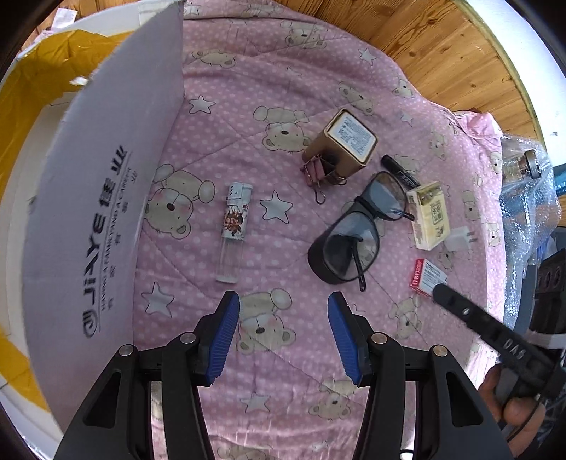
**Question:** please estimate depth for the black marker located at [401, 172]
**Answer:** It's roughly 227 millimetres from the lens.

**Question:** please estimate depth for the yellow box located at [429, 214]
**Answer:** It's roughly 211 millimetres from the lens.

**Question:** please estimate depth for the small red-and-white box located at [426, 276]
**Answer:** It's roughly 217 millimetres from the lens.

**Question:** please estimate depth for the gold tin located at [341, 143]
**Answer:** It's roughly 159 millimetres from the lens.

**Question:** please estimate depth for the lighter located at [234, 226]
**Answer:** It's roughly 166 millimetres from the lens.

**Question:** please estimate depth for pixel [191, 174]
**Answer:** It's roughly 167 millimetres from the lens.

